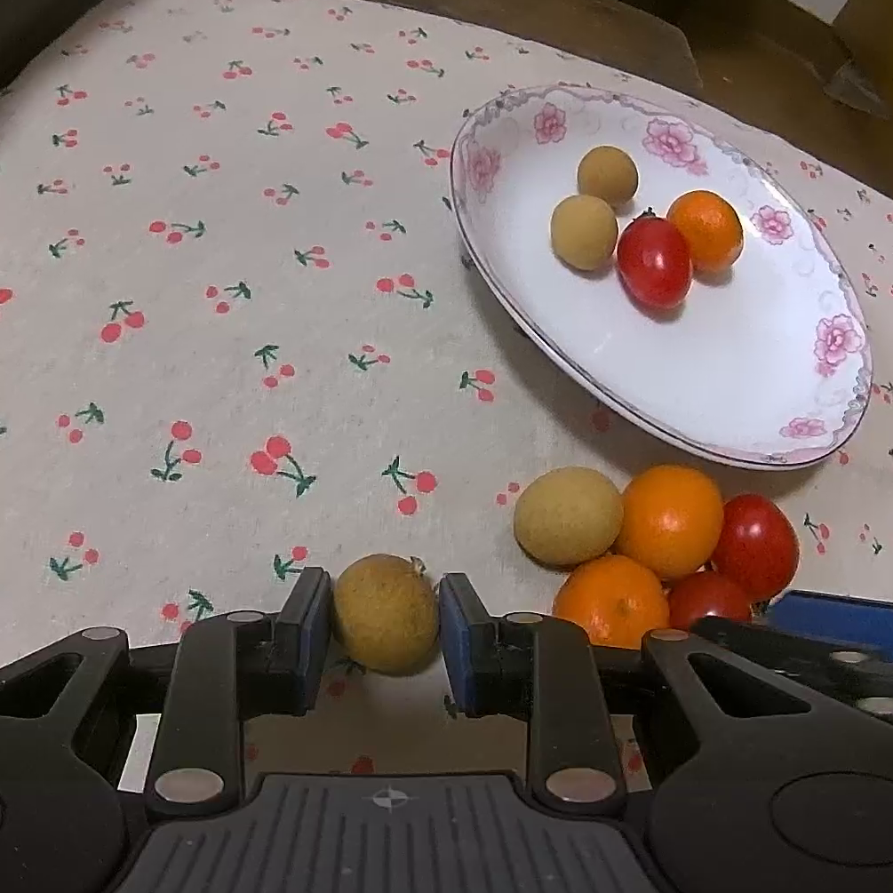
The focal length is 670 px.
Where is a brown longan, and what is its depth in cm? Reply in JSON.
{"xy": [387, 614], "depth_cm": 14.5}
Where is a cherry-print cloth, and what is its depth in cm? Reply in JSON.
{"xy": [81, 334], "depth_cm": 19.4}
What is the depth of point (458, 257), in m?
0.240
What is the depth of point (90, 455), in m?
0.178
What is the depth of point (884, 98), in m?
0.884
